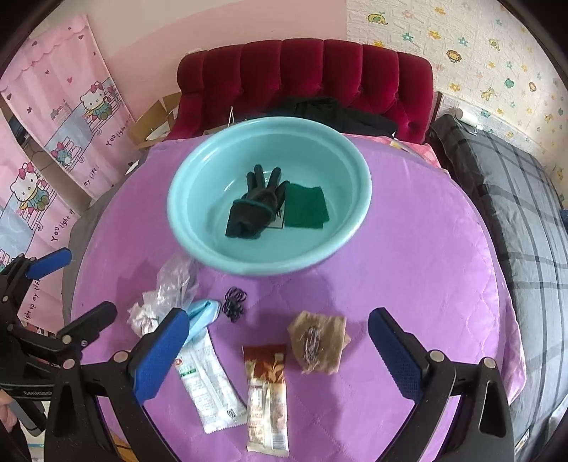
closer to viewer the red tufted sofa at pixel (302, 74) vs the brown pouch at pixel (317, 341):
the brown pouch
the white packet at pixel (206, 387) z-depth:
9.0 inches
3D distance between the black glove at pixel (256, 210) and the white packet at pixel (206, 387):
10.0 inches
the brown snack packet at pixel (266, 397) ↔ the purple round table at pixel (408, 256) distance:
10.9 inches
depth gap the black glove at pixel (256, 210) vs the blue cloth at pixel (202, 309):
1.9 inches
